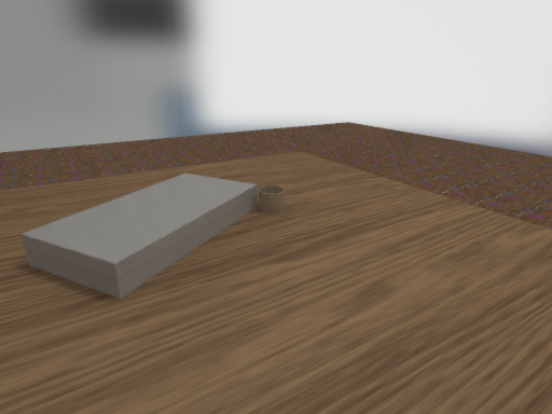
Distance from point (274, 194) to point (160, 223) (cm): 16
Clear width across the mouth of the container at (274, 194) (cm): 3
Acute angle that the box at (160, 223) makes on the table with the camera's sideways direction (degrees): 64
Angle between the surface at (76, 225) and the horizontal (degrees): 0
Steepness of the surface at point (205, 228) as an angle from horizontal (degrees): 90
